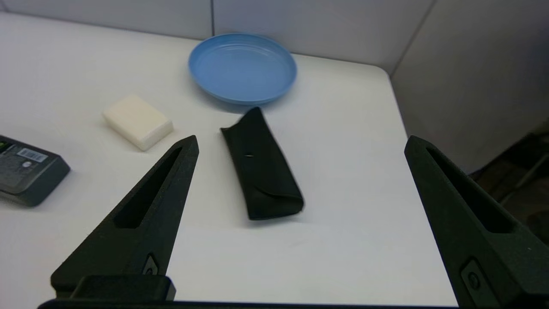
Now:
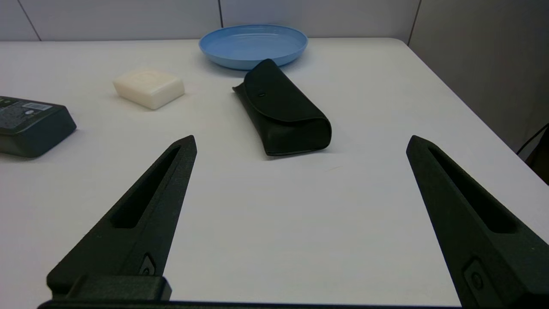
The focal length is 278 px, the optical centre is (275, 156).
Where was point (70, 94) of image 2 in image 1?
[56, 113]
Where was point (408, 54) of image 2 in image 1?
[388, 93]
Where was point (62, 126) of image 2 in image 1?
[58, 173]
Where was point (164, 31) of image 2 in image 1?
[150, 25]
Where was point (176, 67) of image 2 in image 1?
[164, 83]
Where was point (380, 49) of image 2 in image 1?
[363, 83]
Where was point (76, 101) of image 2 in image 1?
[64, 126]
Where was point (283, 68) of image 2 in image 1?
[269, 101]
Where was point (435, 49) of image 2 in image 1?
[414, 84]
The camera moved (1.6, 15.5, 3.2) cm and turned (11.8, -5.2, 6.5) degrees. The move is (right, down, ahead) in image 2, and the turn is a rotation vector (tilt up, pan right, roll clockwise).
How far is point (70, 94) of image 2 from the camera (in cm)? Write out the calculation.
Same point in image 1: (56, 113)
Lens distortion: small
With the camera's turn undone = (56, 113) rotated by (-11.8, 5.2, -6.5) degrees = (94, 193)
Shift in y = 193 - 94 = 99 px
Pixels from centre = 193 - 156 = 37 px
Depth = (focal length × move down - pixels from centre × move ahead) / shift = (278 × 15.5 - 37 × 3.2) / 99 = (4309 - 118.4) / 99 = 4190.6 / 99 = 42.3 cm
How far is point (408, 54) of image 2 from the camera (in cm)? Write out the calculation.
Same point in image 1: (388, 93)
Lens distortion: small
With the camera's turn undone = (388, 93) rotated by (-11.8, 5.2, -6.5) degrees = (410, 136)
Shift in y = 136 - 54 = 82 px
Pixels from centre = 136 - 156 = -20 px
Depth = (focal length × move down - pixels from centre × move ahead) / shift = (278 × 15.5 - (-20) × 3.2) / 82 = (4309 - (-64)) / 82 = 4373 / 82 = 53.3 cm
